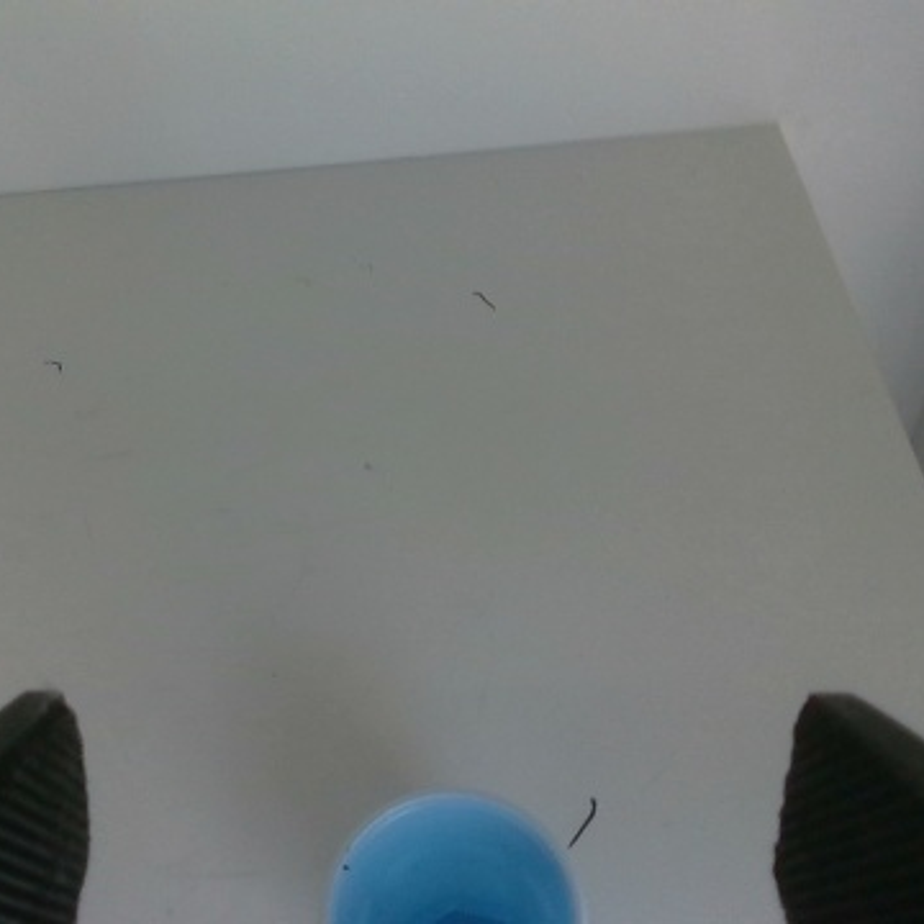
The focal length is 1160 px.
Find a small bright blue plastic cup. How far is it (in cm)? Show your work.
Pixel: (450, 863)
Edges: (342, 858), (560, 858)
Size in the image = 560 - 342 = 218 px
Real size ~ 6.2 cm
Depth = focal length * real size / size in the image = 1160 * 6.2 / 218 = 33.0 cm
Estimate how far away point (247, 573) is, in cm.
47.9
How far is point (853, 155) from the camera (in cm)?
63.7
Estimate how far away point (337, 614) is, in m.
0.463
